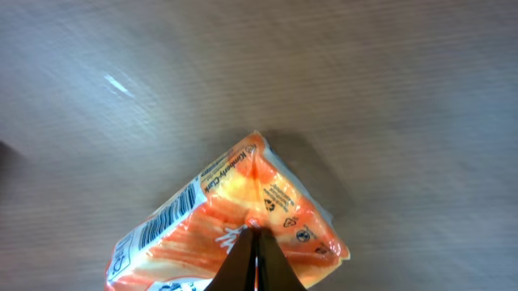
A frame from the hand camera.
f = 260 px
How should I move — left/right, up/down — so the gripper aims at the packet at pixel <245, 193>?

Left 0.3 cm, up 2.2 cm

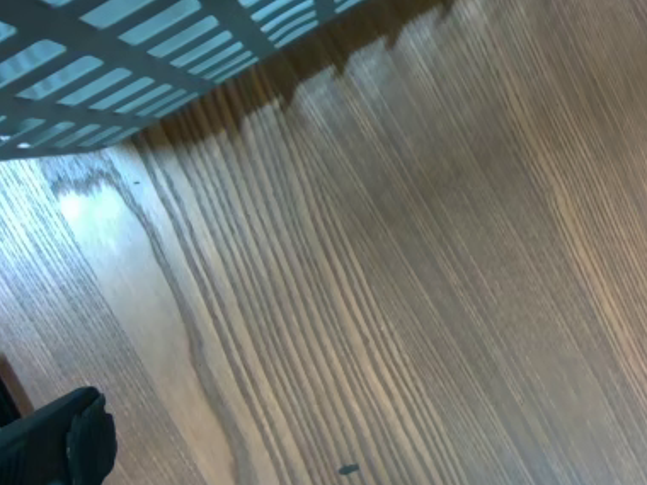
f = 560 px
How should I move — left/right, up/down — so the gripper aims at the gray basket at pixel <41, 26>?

Left 8.6 cm, up 5.6 cm

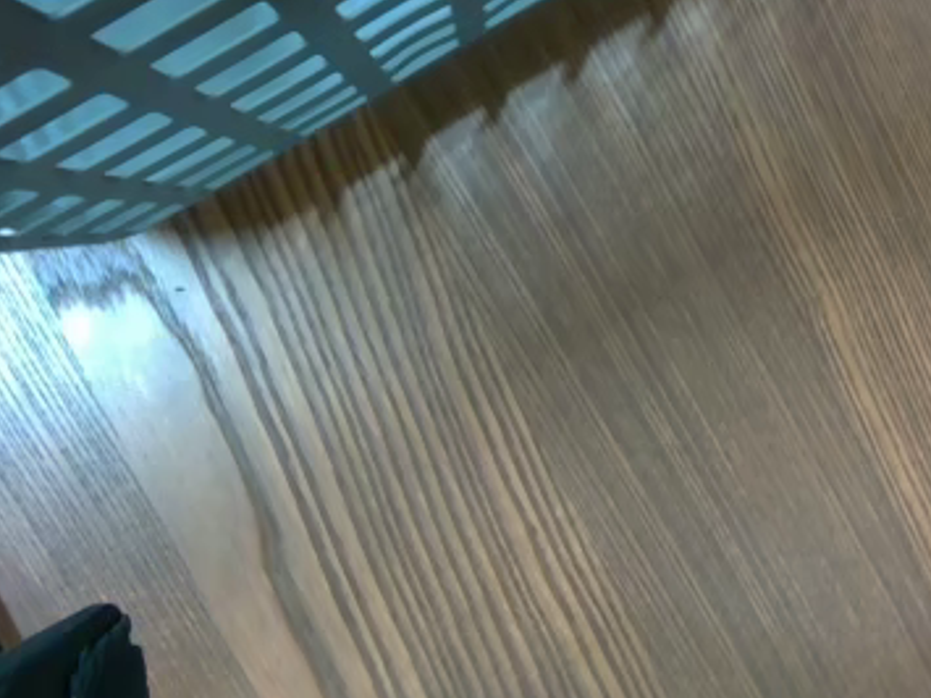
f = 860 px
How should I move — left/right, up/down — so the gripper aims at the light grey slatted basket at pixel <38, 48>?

Left 8.6 cm, up 5.6 cm

